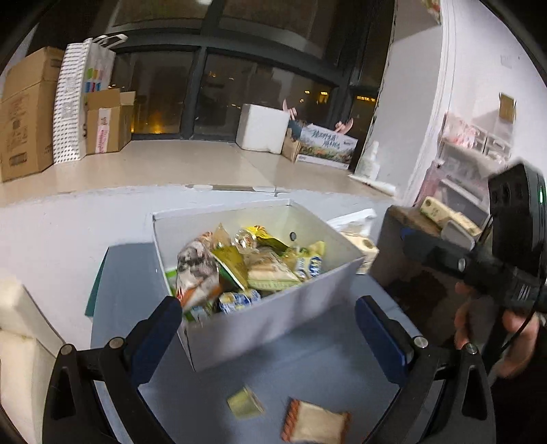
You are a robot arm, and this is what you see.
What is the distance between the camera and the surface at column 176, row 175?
40.7 cm
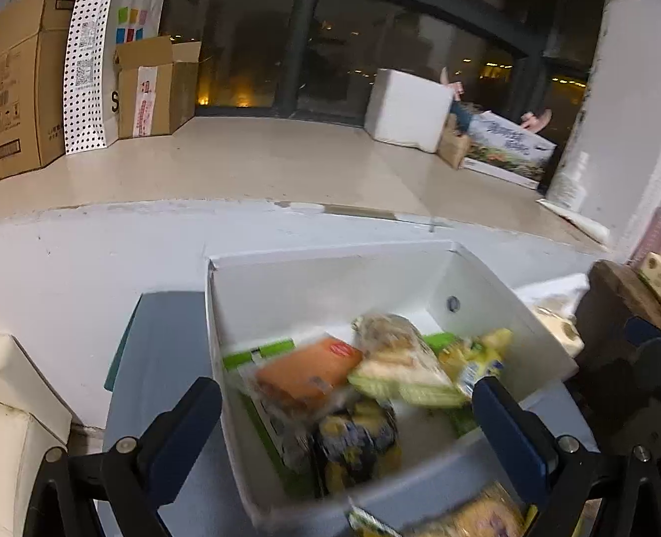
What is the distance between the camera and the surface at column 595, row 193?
53.3 cm
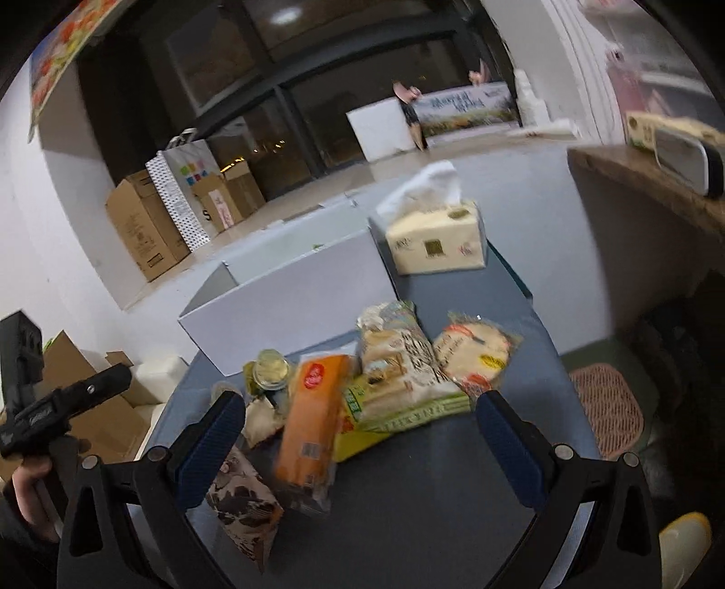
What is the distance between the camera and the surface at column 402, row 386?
18.6 cm
